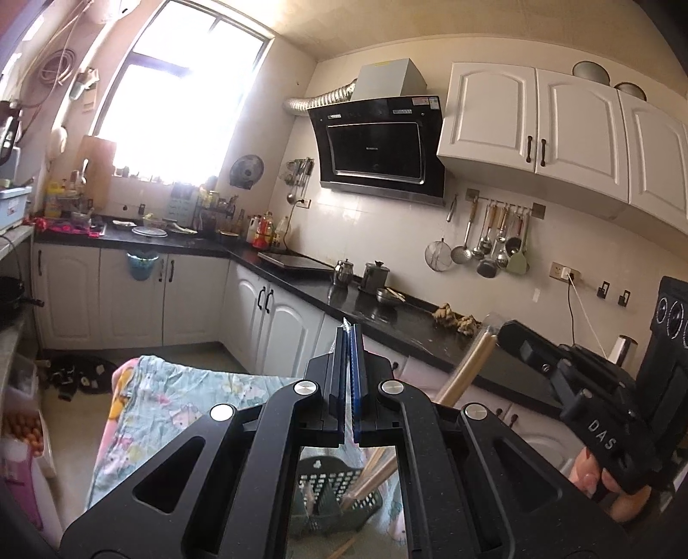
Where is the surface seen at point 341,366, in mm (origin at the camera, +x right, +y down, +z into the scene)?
(-1, 35, 96)

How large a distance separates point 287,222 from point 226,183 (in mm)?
589

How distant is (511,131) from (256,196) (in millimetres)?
1897

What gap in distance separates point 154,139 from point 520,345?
215.2 centimetres

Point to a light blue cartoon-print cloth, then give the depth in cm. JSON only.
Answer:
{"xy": [172, 400], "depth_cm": 46.5}

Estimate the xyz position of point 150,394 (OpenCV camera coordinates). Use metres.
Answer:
(-0.444, 0.278, 0.443)

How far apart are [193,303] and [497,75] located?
81.20 inches

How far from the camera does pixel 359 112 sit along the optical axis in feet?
4.176

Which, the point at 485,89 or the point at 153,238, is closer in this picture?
the point at 485,89

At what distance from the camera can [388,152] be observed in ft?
4.348

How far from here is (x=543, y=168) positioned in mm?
755

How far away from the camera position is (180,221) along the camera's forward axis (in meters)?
1.653

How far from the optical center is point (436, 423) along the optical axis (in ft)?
0.199

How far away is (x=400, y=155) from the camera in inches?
50.84

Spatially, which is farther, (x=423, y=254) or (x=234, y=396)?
(x=423, y=254)

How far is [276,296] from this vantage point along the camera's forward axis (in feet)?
4.124

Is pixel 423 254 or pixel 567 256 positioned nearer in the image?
pixel 567 256

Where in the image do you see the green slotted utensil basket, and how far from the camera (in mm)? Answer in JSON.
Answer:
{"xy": [327, 482], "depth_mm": 320}

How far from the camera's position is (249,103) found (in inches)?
69.66
